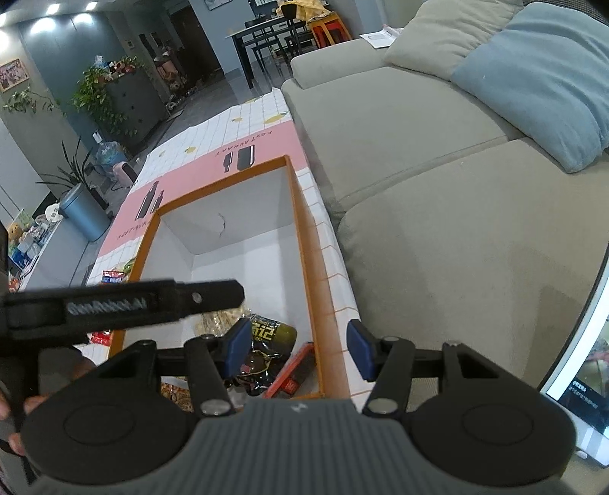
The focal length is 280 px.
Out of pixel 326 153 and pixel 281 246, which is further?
pixel 326 153

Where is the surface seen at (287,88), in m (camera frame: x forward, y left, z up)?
(0.984, 0.056, 0.667)

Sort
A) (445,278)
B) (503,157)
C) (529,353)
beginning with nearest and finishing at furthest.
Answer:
(529,353) → (445,278) → (503,157)

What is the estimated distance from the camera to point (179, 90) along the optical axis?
408.2 cm

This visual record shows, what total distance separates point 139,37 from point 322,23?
3.794 meters

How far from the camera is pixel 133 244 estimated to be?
56.6 cm

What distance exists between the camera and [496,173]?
13.53 inches

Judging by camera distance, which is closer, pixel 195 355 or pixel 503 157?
pixel 195 355

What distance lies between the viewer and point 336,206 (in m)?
0.441

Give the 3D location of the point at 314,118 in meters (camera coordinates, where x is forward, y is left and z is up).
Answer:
(0.672, -0.034, 0.356)

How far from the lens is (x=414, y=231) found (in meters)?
0.346

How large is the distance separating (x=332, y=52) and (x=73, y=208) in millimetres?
1800

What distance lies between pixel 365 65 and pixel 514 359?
3.528 ft

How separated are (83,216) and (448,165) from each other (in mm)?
2061

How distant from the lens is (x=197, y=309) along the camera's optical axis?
13.8cm

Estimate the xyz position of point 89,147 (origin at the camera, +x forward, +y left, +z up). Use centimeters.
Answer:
(207.2, 209.2, 107.6)

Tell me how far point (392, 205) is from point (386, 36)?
40.82 inches

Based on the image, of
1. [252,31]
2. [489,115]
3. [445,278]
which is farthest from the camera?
[252,31]

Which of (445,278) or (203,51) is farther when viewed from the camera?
(203,51)

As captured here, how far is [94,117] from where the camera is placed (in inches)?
84.41

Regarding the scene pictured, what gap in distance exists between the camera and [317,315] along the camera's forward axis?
0.645 ft

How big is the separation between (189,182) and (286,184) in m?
0.399

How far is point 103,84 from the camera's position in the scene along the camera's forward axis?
6.799ft
